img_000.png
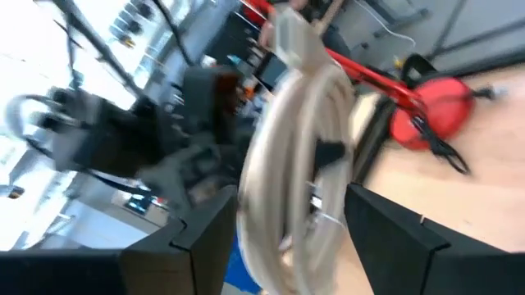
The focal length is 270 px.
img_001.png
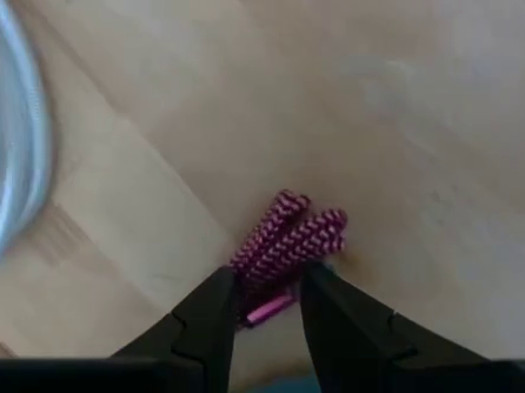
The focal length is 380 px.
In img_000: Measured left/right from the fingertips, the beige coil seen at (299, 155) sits 0.5 centimetres right.
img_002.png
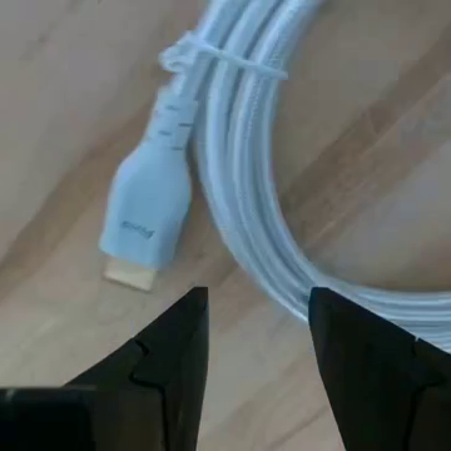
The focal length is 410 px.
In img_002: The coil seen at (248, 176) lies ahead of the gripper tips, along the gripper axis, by 0.6 centimetres.
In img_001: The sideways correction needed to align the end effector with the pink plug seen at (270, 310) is 0.2 centimetres right.
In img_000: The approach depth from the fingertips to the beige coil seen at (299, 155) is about 0.9 centimetres.
